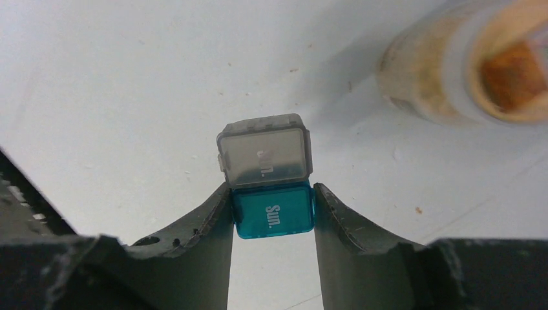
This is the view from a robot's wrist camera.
Give me the depth of the teal case near column 274, row 213. Measure in meters.
Approx. 0.131 m
Could you work out the distance between the teal case near column 274, row 213 and the surface at column 356, row 174 (meters)?
Approx. 0.084 m
Depth reading at the surface at column 222, row 162 (meters)?
Approx. 0.124 m
Find the depth of the surface at column 356, row 174. Measure in meters.
Approx. 0.192 m
